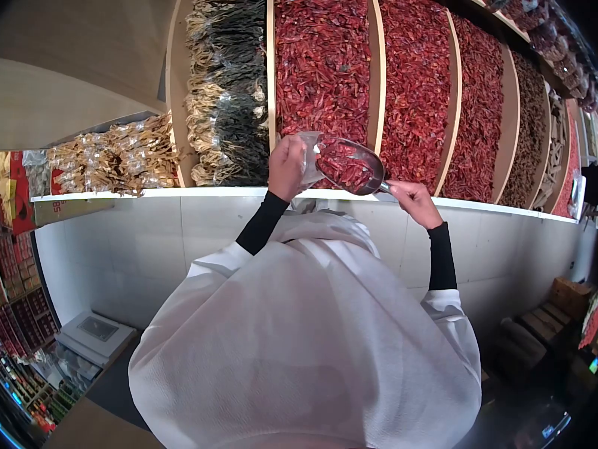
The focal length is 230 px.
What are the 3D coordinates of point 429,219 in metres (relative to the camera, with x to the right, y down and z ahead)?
(0.252, -0.009, 0.393)

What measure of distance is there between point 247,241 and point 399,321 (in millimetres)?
288

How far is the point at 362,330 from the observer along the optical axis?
0.224 meters

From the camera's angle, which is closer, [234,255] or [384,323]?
[384,323]

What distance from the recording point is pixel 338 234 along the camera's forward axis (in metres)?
0.533

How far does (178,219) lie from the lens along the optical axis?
4.968ft

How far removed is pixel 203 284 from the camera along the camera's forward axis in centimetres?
34.1

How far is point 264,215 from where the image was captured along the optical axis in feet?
1.343

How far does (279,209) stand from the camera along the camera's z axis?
16.49 inches

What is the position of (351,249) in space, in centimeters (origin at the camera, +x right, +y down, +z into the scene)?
(9.9, 4.6, 42.6)

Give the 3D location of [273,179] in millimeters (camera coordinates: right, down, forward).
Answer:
(-44, -79, 397)

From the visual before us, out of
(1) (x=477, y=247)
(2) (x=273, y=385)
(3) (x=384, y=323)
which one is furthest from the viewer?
(1) (x=477, y=247)

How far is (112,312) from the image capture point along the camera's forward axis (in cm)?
169.6

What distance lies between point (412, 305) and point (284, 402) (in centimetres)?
25.6

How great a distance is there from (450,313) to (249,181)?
0.628 metres

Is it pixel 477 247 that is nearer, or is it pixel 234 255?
pixel 234 255

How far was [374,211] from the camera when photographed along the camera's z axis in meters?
1.552

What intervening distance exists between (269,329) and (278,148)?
11.80 inches

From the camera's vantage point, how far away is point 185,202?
1.487m

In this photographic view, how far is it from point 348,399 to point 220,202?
1659 millimetres

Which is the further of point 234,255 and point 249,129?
point 249,129

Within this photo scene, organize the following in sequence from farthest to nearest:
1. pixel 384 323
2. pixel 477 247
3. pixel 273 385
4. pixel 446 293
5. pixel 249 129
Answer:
pixel 477 247 → pixel 249 129 → pixel 446 293 → pixel 384 323 → pixel 273 385

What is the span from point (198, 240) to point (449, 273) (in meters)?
1.649
